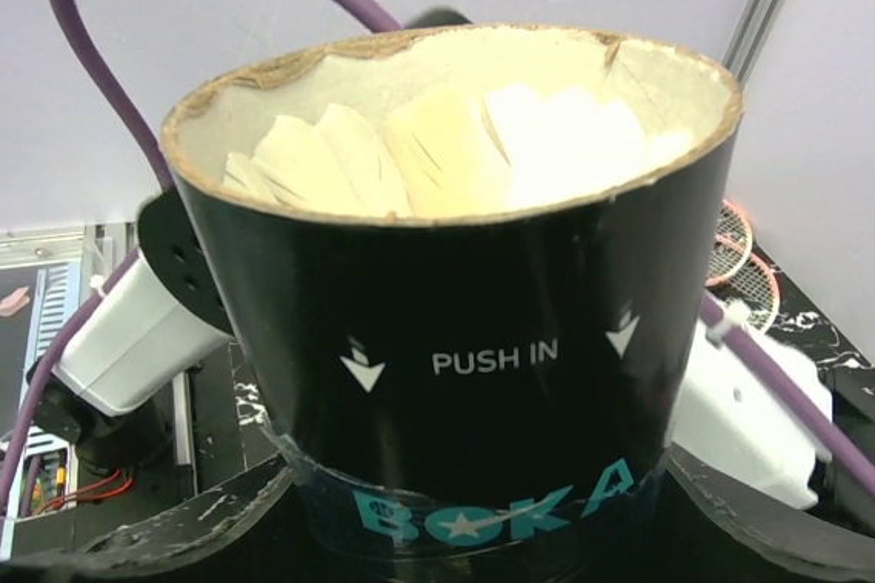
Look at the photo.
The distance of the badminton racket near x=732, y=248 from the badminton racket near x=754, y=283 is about 6.5 cm.
